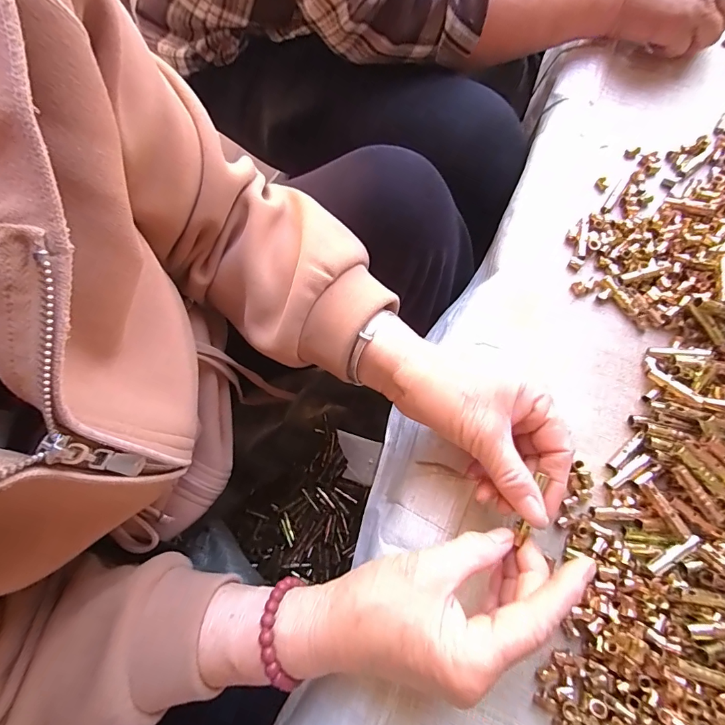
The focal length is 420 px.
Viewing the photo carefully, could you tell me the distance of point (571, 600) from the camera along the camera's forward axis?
8.24 inches

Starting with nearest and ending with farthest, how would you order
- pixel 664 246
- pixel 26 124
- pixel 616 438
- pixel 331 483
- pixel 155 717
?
pixel 26 124 < pixel 155 717 < pixel 616 438 < pixel 664 246 < pixel 331 483

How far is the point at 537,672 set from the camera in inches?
10.54

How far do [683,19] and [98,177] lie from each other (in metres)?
0.489

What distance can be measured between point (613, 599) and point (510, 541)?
0.298 ft

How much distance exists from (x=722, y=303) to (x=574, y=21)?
11.21 inches

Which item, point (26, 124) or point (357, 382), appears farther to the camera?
point (357, 382)

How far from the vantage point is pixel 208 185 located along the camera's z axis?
0.891 ft

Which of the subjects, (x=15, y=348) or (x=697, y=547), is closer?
(x=15, y=348)

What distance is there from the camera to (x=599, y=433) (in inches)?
12.41

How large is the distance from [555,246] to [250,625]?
14.22 inches

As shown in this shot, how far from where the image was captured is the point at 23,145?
0.389 ft

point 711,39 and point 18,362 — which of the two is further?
point 711,39

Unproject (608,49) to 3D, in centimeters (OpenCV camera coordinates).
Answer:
(24.6, -31.3, 41.9)

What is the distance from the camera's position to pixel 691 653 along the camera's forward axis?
25.0cm

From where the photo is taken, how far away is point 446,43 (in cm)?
37.5

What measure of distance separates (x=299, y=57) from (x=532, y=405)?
457 mm

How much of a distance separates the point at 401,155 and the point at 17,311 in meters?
0.278

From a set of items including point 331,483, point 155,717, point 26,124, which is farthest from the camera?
point 331,483

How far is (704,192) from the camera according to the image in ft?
1.175

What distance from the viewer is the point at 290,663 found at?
9.03 inches

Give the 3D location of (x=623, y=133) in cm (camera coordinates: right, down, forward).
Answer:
(24.1, -21.2, 38.8)

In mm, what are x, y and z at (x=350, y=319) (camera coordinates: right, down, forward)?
(-8, -29, 278)
